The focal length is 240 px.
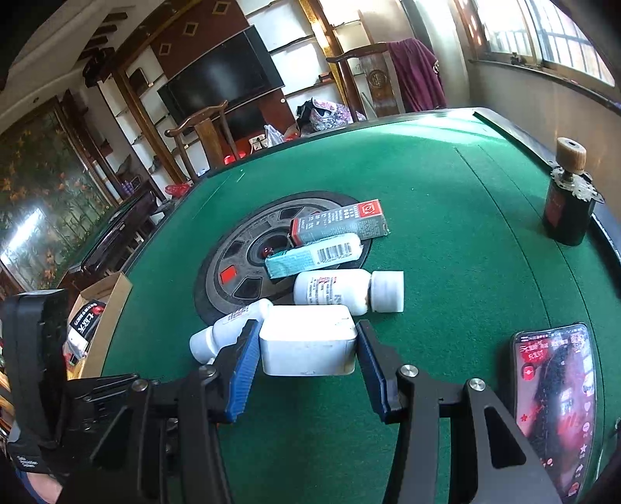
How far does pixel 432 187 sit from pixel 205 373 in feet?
0.97

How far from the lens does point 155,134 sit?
7.013 ft

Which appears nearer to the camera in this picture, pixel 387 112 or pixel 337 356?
pixel 337 356

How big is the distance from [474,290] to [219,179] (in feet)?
2.19

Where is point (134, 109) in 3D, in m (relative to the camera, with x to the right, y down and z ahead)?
(-2.052, -1.813, 1.820)

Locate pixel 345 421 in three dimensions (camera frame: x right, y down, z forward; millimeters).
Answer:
(24, 102, 127)

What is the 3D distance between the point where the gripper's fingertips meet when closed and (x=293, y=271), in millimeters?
69

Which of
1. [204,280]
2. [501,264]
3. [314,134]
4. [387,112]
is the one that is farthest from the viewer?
[387,112]

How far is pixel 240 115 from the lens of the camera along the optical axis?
77.93 inches

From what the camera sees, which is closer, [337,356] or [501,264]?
[337,356]

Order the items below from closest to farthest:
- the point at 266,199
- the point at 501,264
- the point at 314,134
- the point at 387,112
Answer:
the point at 501,264, the point at 266,199, the point at 314,134, the point at 387,112

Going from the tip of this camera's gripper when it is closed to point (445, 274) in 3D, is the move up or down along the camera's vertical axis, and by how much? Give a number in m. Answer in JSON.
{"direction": "up", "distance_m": 0.027}

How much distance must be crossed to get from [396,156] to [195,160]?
9.264ft

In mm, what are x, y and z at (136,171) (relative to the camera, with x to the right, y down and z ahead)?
(-2456, -1305, 2595)

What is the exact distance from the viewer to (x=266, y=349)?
0.359 ft

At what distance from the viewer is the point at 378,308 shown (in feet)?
0.52

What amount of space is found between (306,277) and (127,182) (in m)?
3.68

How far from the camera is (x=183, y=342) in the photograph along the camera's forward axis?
22.9cm

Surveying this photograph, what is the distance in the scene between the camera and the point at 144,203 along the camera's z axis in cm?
155.5

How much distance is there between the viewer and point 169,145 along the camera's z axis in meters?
2.31

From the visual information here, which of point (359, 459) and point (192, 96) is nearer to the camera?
point (359, 459)

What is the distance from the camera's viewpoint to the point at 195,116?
2.847ft

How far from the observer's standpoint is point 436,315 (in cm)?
15.4

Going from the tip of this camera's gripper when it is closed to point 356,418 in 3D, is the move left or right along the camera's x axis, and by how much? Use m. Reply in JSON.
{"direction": "right", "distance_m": 0.030}

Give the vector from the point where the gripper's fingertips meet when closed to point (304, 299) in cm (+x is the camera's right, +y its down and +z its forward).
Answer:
(-0.4, -1.0, 4.6)

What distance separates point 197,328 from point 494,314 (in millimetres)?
279

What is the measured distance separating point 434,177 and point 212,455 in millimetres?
336
